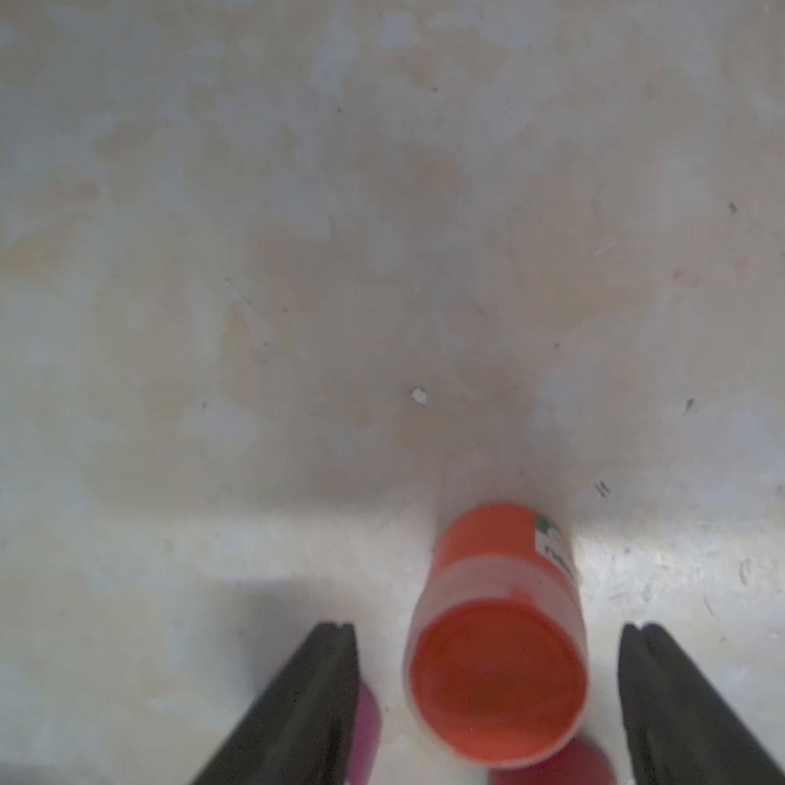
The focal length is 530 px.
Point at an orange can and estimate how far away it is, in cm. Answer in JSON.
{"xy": [498, 631], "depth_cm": 8.7}
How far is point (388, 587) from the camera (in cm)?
12.0
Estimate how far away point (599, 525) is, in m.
0.113
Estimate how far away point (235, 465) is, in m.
0.118
